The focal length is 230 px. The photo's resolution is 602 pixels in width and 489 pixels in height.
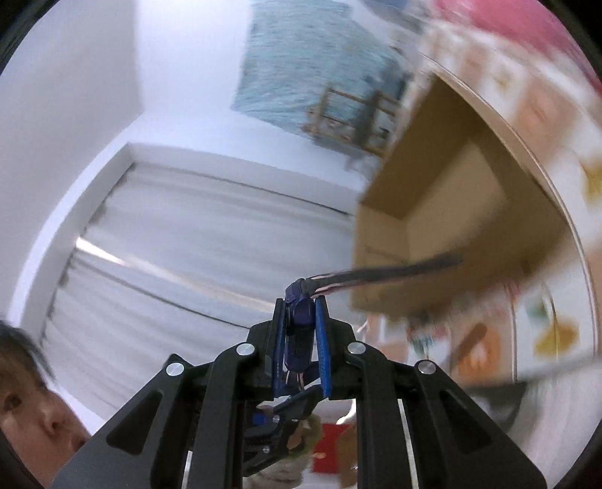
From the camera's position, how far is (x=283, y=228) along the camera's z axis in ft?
5.719

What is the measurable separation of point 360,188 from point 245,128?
1.139 m

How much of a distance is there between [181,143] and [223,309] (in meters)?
1.359

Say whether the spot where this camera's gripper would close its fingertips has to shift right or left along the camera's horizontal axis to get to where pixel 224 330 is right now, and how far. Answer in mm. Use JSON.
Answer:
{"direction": "left", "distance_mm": 463}

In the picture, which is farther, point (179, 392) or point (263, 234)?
point (263, 234)

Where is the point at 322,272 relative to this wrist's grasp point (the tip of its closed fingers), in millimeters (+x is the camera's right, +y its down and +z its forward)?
(166, 122, 1491)

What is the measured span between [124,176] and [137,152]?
248 mm

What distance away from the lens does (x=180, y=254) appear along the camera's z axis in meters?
1.486

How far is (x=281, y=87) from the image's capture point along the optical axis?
5.216ft

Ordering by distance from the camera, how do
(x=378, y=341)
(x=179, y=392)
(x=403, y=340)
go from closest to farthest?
(x=179, y=392) → (x=403, y=340) → (x=378, y=341)

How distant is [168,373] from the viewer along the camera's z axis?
6.1cm

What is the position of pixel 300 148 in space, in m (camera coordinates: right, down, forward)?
(0.020, -0.862, 1.855)

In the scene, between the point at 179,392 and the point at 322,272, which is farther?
the point at 322,272

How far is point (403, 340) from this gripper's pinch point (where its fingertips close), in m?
0.234

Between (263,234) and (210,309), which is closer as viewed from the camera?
(210,309)

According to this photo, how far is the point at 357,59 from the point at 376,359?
192.3 cm

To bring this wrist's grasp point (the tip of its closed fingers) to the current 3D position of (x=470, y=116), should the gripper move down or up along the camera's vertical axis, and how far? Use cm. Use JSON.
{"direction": "up", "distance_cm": 21.5}

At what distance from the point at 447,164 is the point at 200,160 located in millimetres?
1844

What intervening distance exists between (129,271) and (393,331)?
1.693 meters

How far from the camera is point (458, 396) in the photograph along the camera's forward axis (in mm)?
50

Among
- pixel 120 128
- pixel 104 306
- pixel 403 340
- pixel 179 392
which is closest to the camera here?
pixel 179 392

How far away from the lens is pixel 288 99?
5.493 feet

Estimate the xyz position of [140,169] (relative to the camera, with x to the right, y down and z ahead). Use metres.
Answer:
(-1.462, -0.736, 1.685)

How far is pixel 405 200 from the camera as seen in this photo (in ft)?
1.217

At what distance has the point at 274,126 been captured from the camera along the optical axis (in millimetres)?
1928

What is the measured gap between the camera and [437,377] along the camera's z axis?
0.200 feet

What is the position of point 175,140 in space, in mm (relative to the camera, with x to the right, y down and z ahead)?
(-1023, -910, 1585)
